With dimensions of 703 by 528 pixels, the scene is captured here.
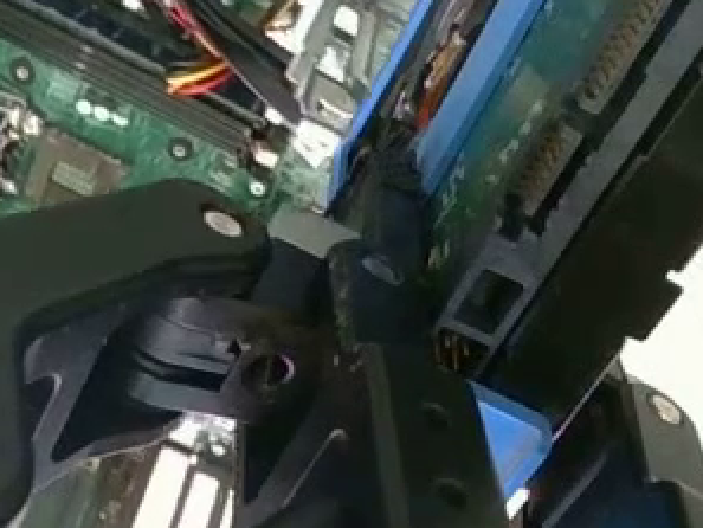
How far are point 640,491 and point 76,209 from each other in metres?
0.069

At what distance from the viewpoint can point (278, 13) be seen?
35.3 centimetres

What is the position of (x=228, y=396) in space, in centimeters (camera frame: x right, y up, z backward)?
(-1.4, -1.5, -10.8)

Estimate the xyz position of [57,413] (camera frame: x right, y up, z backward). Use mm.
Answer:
(-29, -15, -95)

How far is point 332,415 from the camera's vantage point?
98 mm

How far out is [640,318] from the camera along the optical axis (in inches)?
4.36

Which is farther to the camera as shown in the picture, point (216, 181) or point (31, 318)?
point (216, 181)

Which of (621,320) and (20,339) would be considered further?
(621,320)

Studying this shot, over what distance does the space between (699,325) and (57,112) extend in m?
0.332

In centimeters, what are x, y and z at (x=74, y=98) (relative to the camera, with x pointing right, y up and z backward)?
(-12.2, 7.3, -42.8)

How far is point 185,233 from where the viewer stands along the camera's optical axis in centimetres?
10.7

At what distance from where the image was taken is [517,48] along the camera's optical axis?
13.0cm

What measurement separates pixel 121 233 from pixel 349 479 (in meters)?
0.037

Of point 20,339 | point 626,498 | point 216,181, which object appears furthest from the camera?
point 216,181

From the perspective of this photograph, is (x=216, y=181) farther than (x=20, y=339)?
Yes

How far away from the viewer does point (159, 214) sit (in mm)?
108

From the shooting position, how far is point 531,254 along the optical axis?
4.35 inches

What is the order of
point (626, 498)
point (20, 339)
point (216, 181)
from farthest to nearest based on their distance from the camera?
point (216, 181) → point (626, 498) → point (20, 339)

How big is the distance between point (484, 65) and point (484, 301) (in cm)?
3.9

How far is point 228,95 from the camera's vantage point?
40.0 cm

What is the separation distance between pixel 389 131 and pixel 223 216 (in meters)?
0.064

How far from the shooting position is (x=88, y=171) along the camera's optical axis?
443 mm

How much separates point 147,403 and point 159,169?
0.347m
